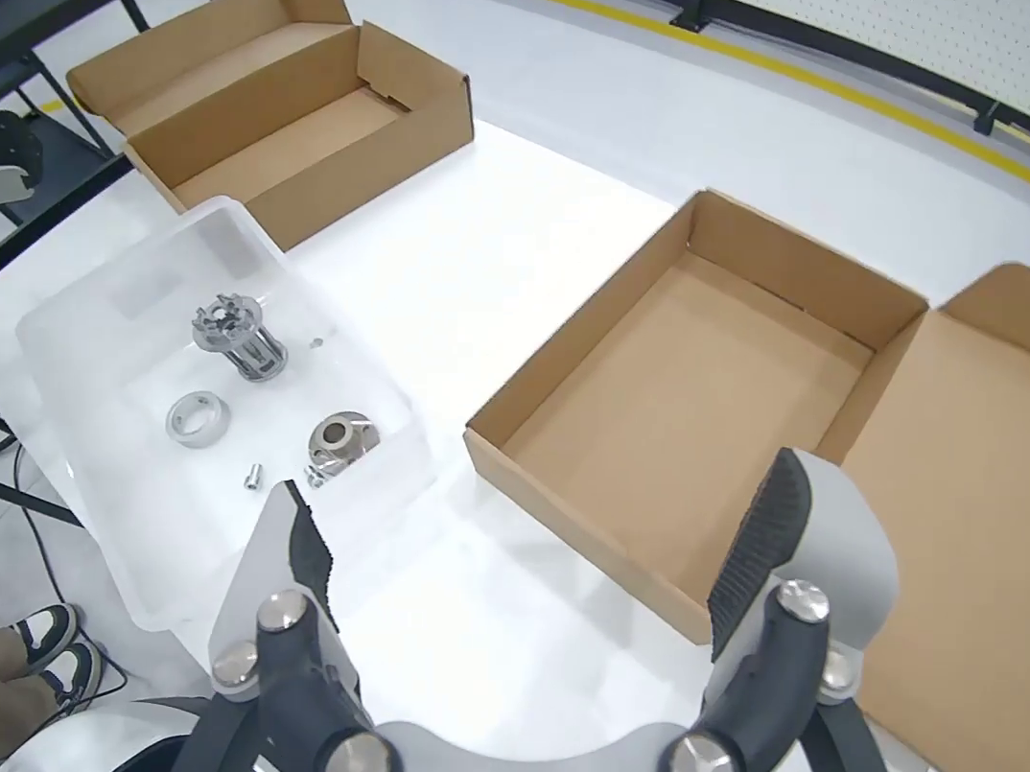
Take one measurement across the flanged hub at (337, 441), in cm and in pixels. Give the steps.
Actual size ≈ 5.5 cm
Edge pixels: (309, 463), (367, 419)
Size in pixels = √((367 - 309)² + (463 - 419)²) = 73 px
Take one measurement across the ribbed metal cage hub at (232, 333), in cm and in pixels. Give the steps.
Actual size ≈ 7.3 cm
Edge pixels: (214, 301), (260, 381)
Size in pixels = √((260 - 214)² + (381 - 301)²) = 92 px
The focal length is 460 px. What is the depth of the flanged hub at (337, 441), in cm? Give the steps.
Distance = focal length × actual size / size in pixels = 460 × 5.5 / 73 = 34.7 cm
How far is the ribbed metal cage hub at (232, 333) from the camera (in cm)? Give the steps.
Distance = focal length × actual size / size in pixels = 460 × 7.3 / 92 = 36.5 cm
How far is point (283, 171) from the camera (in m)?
0.523
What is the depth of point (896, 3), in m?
1.234
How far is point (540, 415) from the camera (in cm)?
38.1
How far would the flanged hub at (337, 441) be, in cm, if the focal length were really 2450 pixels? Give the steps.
Distance = focal length × actual size / size in pixels = 2450 × 5.5 / 73 = 184.6 cm
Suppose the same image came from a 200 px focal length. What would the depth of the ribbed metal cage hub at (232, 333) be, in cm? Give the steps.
Distance = focal length × actual size / size in pixels = 200 × 7.3 / 92 = 15.9 cm
